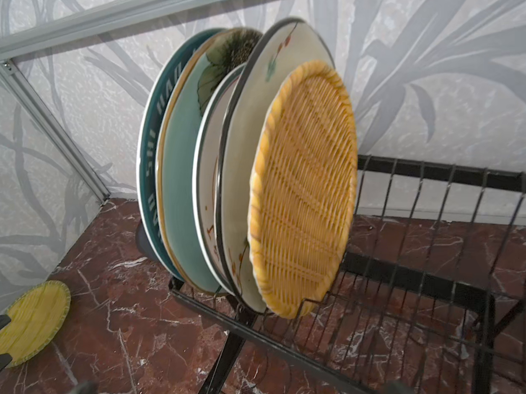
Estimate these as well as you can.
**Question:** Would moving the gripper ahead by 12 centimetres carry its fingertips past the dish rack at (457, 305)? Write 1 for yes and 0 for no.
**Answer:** 0

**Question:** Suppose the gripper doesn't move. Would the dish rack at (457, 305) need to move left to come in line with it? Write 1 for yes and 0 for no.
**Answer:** 1

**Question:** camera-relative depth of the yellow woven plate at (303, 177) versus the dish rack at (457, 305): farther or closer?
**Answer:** closer

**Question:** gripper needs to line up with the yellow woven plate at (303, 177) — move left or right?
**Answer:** right

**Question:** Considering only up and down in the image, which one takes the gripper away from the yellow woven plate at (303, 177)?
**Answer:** down

